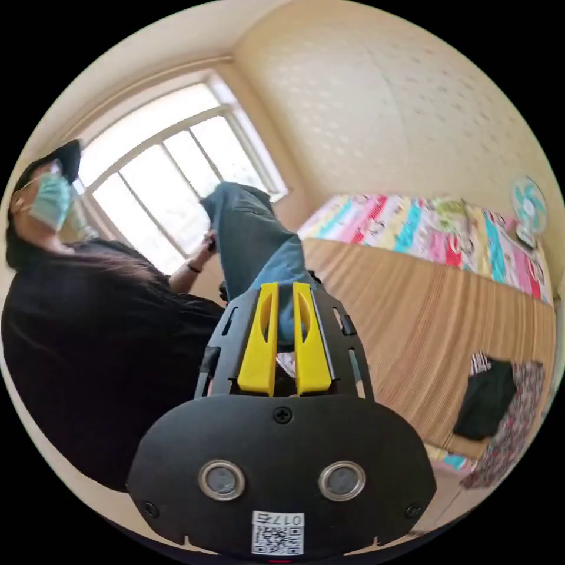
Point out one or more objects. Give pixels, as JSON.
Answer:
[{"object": "pants", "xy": [253, 241]}, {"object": "person", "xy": [88, 329]}, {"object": "bed", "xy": [447, 318]}]

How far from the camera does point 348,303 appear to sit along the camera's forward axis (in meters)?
0.677
